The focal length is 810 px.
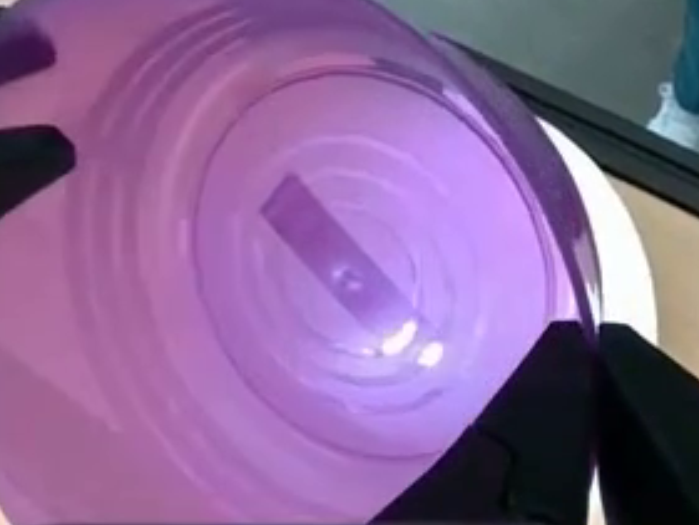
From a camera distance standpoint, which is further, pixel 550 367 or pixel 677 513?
pixel 550 367

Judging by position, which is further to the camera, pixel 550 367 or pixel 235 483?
pixel 235 483

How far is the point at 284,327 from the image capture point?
15.2cm

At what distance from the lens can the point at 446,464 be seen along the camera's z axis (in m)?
0.068

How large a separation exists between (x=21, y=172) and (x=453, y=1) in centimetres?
112.6

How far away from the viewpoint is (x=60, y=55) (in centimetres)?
13.7

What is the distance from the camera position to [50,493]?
15.2 cm

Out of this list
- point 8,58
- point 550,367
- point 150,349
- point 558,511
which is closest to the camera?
point 558,511

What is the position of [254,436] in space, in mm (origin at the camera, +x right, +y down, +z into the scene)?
(-16, 31, 154)

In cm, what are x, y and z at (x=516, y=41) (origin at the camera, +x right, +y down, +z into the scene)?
(23.8, -31.8, 112.4)

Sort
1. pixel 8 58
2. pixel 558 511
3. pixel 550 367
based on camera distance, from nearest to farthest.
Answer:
pixel 558 511 → pixel 550 367 → pixel 8 58

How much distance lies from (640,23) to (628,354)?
1.077 meters

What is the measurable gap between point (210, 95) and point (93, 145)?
0.022m

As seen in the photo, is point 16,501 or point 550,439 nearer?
point 550,439

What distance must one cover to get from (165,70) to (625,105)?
992 mm

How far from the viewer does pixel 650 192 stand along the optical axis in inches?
11.17

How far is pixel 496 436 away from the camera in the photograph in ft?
0.234

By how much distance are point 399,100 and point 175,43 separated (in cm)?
3.6

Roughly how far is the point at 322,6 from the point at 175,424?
0.261ft

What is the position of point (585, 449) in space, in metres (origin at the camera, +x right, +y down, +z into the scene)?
(0.021, 0.016, 0.069)

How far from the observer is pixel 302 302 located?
0.150 meters

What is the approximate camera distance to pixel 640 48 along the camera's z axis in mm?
1035

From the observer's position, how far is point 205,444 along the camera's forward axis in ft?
0.509
